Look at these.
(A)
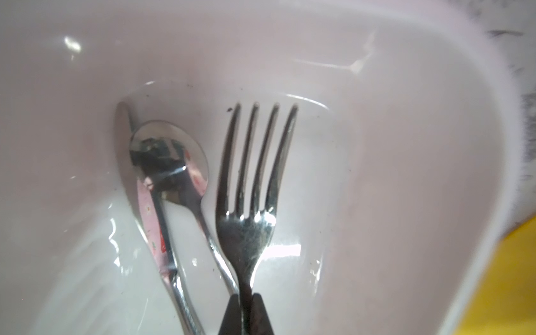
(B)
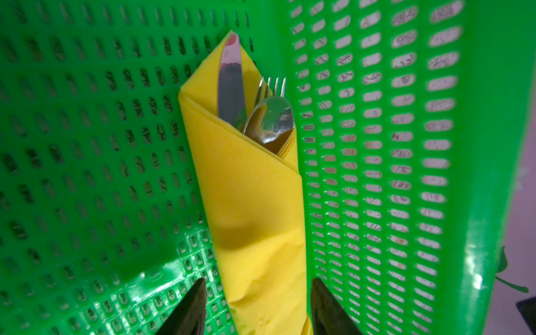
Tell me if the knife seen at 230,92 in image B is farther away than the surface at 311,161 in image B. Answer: no
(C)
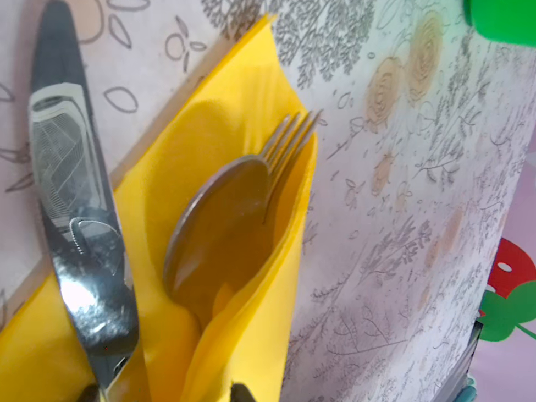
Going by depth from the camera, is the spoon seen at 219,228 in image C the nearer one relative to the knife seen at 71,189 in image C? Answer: no
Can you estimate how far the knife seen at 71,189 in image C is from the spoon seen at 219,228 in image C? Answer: 4.5 cm
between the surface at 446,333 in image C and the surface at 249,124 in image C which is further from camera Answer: the surface at 446,333 in image C
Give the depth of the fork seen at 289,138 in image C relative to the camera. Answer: 12.1 cm
